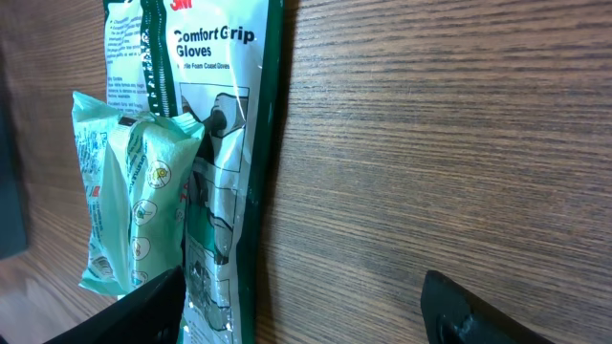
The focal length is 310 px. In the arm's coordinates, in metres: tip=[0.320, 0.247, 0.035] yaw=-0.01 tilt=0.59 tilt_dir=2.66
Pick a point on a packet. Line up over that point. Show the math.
Packet: pixel (137, 148)
Where the gripper would land: (358, 236)
Error right in the picture ≈ -0.093 m
Error up in the picture ≈ 0.036 m
Picture right, in the arm's axes = (cos(yaw), sin(yaw)) = (cos(-0.01), sin(-0.01)) = (1.000, -0.010)
Picture up, in the arm's axes = (-sin(yaw), cos(yaw)) = (0.010, 1.000)
Move = error right * picture right + error up * picture up = -0.093 * (1.000, -0.010) + 0.036 * (0.010, 1.000) = (-0.093, 0.037) m
New position = tip + move = (0.320, 0.247) + (-0.093, 0.037) = (0.227, 0.284) m
Distance to move = sqrt((-0.093)^2 + 0.037^2) = 0.100 m
Already lined up (within 0.02 m)? 0.100 >= 0.02, so no
